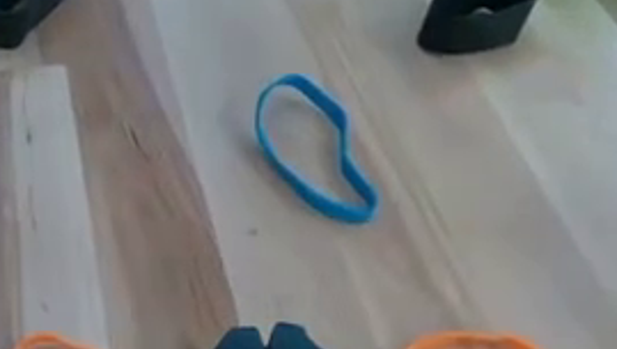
Report the point-to-point distance between the spot at column 219, row 288 and the spot at column 278, row 95. In centimeters, please. Leave out the unit.

10.2

Give me the range from the camera to the spot at column 141, row 180. In centimeters, please. Leave out the unit.

28.2

When you look at this photo, can you tell me which of the two, the spot at column 283, row 65 or the spot at column 459, row 318, is positioned farther away from the camera that took it?

spot at column 283, row 65

